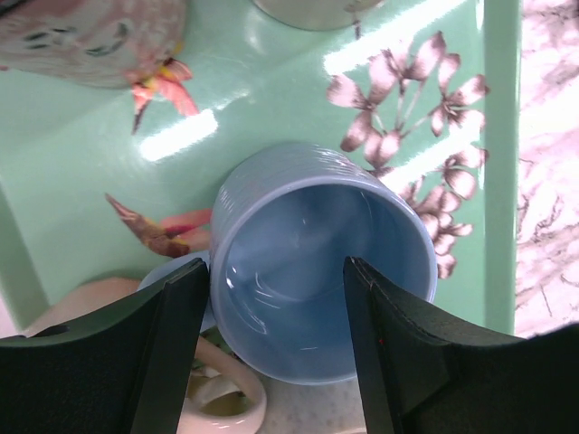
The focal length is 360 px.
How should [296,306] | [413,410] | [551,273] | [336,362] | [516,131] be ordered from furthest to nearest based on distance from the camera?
[551,273] > [516,131] > [296,306] > [336,362] > [413,410]

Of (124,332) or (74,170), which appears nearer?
(124,332)

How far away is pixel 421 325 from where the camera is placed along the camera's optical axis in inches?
3.04

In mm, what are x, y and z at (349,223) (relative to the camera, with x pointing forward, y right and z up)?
(196, 31, -1)

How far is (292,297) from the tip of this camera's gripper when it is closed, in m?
0.047

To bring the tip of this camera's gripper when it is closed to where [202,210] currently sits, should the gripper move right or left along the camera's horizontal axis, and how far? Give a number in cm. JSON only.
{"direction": "left", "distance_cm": 4.6}

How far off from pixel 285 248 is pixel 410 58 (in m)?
0.131

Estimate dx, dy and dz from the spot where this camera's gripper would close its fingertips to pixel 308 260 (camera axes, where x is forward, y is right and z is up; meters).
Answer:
(0.051, 0.016, -0.004)

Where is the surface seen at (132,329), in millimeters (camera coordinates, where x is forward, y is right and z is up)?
(80, -36, -24)

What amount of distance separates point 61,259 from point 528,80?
0.307 m

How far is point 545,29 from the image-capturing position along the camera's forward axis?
21.4 cm

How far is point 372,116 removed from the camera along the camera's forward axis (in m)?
0.209

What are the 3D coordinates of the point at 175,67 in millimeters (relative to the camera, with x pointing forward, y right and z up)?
(188, -63, 82)

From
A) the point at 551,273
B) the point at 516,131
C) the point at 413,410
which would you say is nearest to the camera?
the point at 413,410

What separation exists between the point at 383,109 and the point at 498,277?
14.3 cm

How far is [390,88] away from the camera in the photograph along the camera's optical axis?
0.677ft

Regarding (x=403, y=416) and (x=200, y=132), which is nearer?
(x=403, y=416)

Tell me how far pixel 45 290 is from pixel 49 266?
0.016 meters

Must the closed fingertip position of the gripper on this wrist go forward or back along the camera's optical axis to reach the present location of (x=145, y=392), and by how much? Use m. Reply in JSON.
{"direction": "back", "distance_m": 0.065}

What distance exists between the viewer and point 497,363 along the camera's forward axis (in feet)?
0.148

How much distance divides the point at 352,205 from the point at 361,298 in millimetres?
84

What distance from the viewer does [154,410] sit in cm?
8.9

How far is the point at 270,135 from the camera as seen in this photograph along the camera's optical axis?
0.669 feet

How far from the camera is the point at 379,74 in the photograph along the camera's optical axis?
20.4cm

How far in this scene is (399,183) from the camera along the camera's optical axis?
0.223 m

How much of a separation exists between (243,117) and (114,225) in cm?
9.8

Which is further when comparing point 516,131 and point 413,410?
point 516,131
